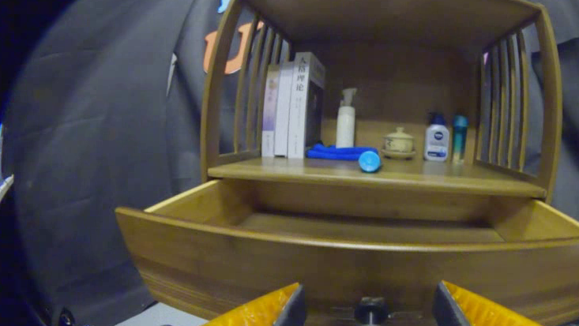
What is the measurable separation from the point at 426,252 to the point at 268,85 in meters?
0.548

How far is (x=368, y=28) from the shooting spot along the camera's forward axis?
528 mm

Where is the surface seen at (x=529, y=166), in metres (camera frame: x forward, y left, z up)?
(0.682, -0.940, 0.016)

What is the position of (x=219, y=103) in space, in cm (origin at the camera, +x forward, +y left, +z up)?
(43.6, 13.3, 12.1)

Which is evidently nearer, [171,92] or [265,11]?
[265,11]

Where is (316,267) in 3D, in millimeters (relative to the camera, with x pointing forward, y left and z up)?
(141, -13, -72)

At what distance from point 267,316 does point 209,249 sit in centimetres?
7.7

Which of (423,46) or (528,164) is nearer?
(423,46)

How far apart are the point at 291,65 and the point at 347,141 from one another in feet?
0.855

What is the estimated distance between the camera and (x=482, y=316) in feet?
0.230

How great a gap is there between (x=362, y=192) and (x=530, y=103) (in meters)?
0.914

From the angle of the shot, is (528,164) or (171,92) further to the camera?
(171,92)

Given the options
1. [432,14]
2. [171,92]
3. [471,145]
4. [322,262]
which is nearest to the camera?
[322,262]

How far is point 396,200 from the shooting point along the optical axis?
0.440 metres

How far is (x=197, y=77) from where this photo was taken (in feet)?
3.697

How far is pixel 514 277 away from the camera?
100 millimetres

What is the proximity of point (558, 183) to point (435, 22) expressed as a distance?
79.5 cm

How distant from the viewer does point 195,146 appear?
114.7 centimetres

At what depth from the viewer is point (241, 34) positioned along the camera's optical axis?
1062mm

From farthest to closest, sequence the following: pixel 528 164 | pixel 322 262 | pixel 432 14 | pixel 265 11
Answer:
pixel 528 164 → pixel 265 11 → pixel 432 14 → pixel 322 262

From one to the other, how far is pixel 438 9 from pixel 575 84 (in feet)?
2.251

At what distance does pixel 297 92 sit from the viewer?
555mm

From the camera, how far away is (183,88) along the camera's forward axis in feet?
3.800
